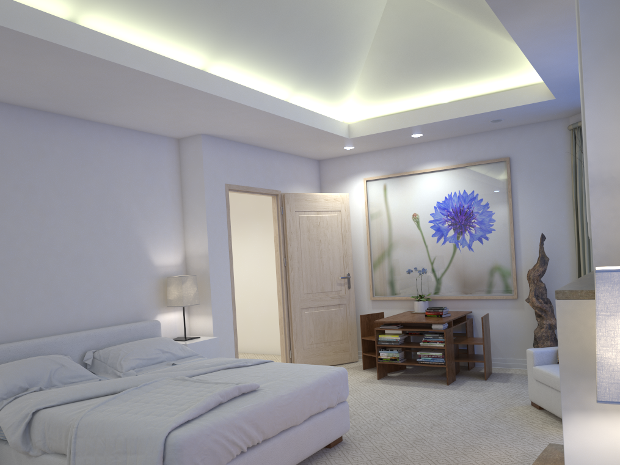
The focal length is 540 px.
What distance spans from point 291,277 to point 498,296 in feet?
7.35

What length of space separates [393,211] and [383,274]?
0.76 metres

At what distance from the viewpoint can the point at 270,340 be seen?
729 cm

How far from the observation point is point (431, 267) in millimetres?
6073

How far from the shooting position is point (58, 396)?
3.11m

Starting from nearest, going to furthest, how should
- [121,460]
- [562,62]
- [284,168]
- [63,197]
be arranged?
[121,460] < [562,62] < [63,197] < [284,168]

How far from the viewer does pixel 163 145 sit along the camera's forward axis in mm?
5116

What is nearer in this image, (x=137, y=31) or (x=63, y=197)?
(x=137, y=31)

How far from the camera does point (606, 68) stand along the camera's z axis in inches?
63.3

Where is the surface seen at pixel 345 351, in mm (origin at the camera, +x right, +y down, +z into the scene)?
(419, 1408, 6328)

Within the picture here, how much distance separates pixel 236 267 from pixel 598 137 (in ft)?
20.8

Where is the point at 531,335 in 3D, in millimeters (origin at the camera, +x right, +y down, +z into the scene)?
(2273, 1052, 5500)

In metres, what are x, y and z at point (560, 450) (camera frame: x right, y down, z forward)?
(1.34, 1.16, 2.84)

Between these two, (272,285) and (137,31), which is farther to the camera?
(272,285)

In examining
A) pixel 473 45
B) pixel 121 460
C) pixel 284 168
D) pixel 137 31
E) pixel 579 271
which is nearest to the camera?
pixel 121 460

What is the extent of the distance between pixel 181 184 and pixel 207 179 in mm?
304

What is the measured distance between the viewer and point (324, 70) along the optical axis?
4.91 meters

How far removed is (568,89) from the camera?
173 inches

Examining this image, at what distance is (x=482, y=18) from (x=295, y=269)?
124 inches

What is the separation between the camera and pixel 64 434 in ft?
9.24

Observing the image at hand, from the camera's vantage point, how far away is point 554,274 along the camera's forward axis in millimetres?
5397

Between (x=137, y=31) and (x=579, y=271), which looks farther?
(x=579, y=271)

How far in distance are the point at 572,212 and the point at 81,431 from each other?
472 cm
